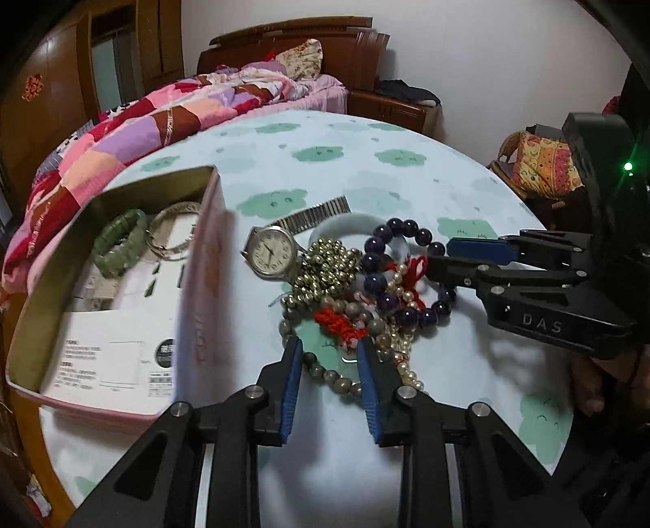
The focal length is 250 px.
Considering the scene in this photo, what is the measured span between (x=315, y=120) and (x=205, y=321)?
1.273 feet

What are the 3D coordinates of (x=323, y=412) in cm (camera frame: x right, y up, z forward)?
(-0.2, -6.7, 11.4)

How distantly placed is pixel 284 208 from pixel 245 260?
6.9cm

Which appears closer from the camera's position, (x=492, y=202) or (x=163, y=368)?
(x=163, y=368)

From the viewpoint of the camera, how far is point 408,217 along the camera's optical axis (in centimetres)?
21.6

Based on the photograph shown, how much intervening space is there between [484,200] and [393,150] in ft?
0.468

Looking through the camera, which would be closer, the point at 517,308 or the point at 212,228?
the point at 517,308

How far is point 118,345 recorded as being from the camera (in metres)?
0.118

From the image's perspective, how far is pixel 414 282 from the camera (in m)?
0.161

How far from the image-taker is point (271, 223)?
205 millimetres

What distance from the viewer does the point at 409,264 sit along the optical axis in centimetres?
16.1

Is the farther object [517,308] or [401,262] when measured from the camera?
[401,262]

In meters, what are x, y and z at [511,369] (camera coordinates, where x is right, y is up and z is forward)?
(0.121, -0.059, 0.124)

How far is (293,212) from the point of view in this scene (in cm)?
21.5

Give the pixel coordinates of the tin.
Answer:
(101, 284)

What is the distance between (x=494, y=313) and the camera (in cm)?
9.8

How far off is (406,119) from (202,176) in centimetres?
149.8

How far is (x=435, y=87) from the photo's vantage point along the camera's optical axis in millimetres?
1253
